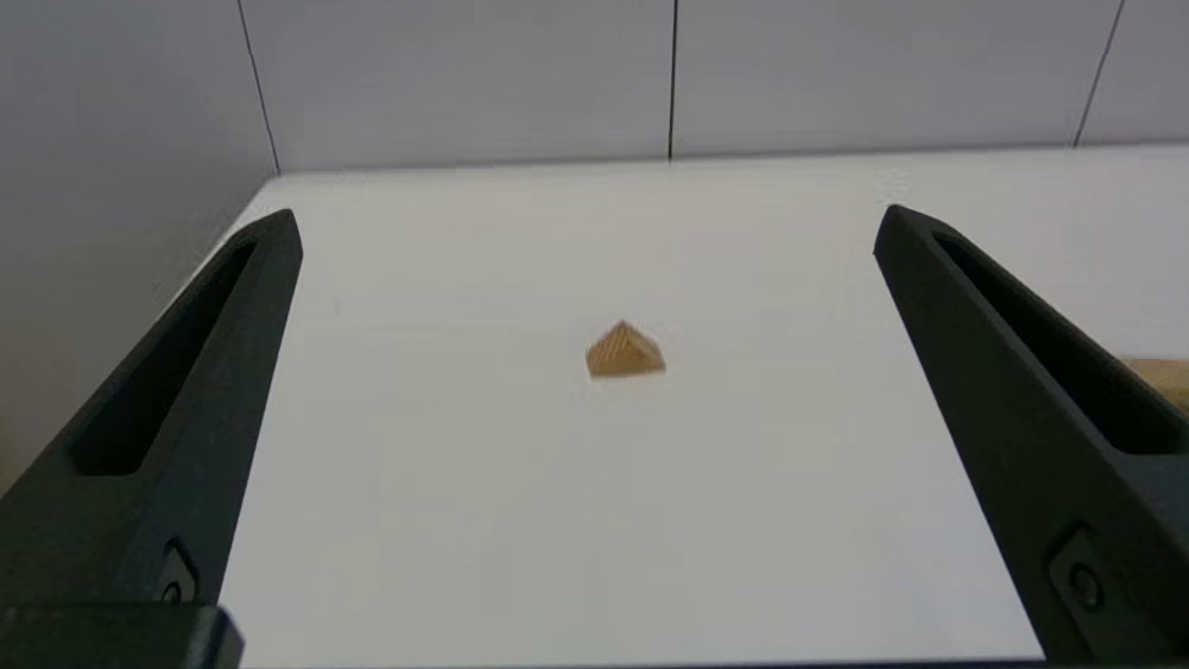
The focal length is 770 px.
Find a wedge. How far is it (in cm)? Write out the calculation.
Pixel: (625, 352)
Endpoints: (589, 351), (659, 347)
Apparent size = √((659 - 589)² + (351 - 347)²) = 70 px
Physical size ≈ 4.5 cm
Depth = focal length · physical size / apparent size = 770 · 4.5 / 70 = 49.5 cm
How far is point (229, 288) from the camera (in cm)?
10.3
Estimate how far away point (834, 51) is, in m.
0.704
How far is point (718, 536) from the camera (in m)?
0.375
